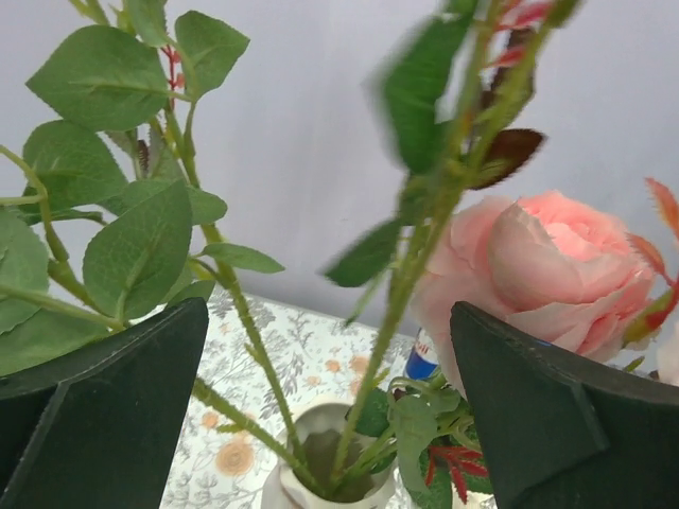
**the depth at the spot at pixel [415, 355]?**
The spot at pixel [415, 355] appears at a camera distance of 0.53 meters.

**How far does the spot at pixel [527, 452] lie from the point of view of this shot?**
The camera's distance to the spot at pixel [527, 452] comes out to 0.09 meters.

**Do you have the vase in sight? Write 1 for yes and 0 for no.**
1

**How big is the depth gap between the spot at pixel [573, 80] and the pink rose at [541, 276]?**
Taking the pink rose at [541, 276] as the reference, the spot at pixel [573, 80] is farther away by 0.33 meters.

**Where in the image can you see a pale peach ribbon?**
There isn't a pale peach ribbon in this view.

